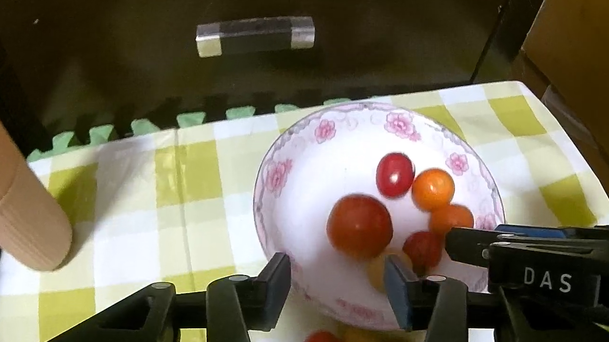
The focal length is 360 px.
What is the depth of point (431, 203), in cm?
25.8
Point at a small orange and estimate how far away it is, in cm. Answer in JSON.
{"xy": [434, 184], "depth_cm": 25.5}
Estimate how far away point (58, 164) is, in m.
0.256
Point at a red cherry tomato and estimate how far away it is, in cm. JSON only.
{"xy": [394, 169], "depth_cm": 26.6}
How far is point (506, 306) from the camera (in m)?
0.082
